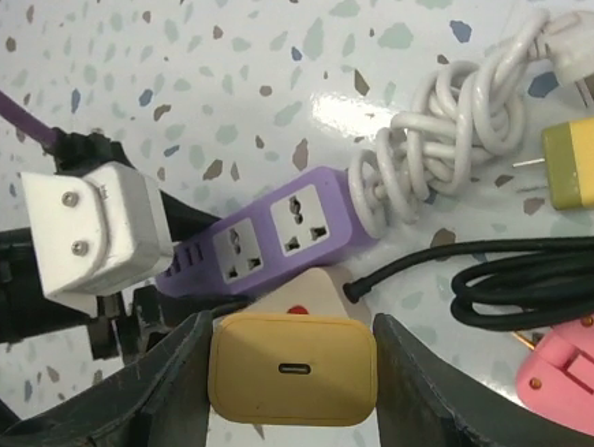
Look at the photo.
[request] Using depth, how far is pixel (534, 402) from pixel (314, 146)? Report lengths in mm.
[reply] Roughly 199 mm
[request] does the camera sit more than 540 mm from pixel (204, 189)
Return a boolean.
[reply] False
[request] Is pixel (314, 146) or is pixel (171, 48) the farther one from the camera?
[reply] Pixel (171, 48)
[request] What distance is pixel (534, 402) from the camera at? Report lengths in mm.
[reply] Roughly 260 mm
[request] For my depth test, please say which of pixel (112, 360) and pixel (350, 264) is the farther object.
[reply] Pixel (112, 360)
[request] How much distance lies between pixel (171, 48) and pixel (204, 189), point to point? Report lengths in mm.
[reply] Roughly 117 mm
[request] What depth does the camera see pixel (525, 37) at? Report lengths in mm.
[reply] Roughly 243 mm
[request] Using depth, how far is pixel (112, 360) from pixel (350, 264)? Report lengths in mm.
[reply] Roughly 232 mm
